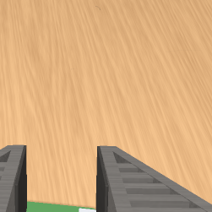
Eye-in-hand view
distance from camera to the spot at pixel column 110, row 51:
34.2 centimetres
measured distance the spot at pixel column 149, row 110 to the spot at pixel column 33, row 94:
7.1 centimetres
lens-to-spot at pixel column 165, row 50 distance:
34.4 centimetres
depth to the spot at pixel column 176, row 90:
31.9 centimetres
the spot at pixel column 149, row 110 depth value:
30.7 centimetres
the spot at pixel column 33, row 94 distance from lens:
31.3 centimetres
